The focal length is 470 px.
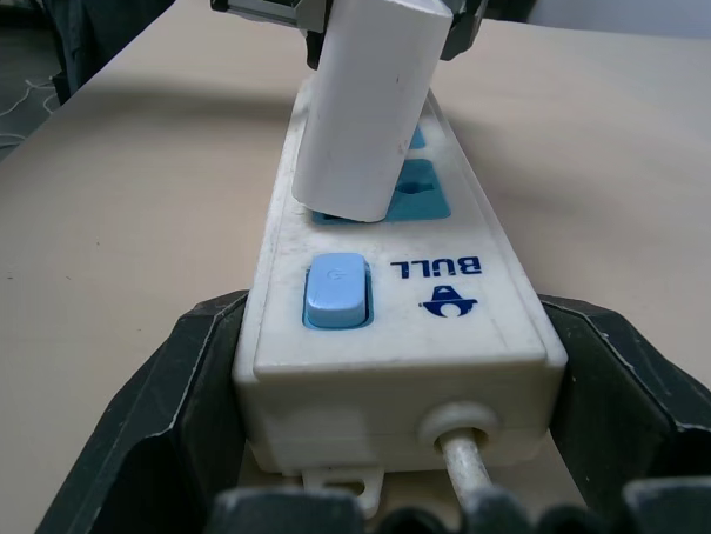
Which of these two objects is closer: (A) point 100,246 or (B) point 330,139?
(B) point 330,139

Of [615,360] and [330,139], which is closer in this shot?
[615,360]

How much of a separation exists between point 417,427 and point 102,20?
106.2 centimetres

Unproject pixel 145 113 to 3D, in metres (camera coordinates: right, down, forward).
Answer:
(-0.107, -0.078, 0.232)

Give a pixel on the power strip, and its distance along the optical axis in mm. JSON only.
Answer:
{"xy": [391, 298], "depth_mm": 85}

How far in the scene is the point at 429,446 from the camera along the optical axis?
0.082 meters

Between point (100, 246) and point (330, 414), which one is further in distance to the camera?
point (100, 246)

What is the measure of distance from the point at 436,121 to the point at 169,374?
0.410 ft

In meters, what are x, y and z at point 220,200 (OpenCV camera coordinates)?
(-0.051, -0.025, 0.174)

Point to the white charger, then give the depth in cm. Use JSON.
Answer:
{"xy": [364, 98], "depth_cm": 8.9}

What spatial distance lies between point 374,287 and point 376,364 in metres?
0.018

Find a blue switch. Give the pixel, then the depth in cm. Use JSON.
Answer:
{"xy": [334, 293], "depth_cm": 8.1}

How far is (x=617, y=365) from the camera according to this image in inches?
2.61

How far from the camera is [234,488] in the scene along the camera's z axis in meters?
0.073

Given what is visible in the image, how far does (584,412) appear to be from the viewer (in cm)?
7.3

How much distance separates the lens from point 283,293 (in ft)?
0.286

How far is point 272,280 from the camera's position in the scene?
9.0cm

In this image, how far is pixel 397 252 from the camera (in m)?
0.097

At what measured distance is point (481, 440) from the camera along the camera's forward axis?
3.25 inches
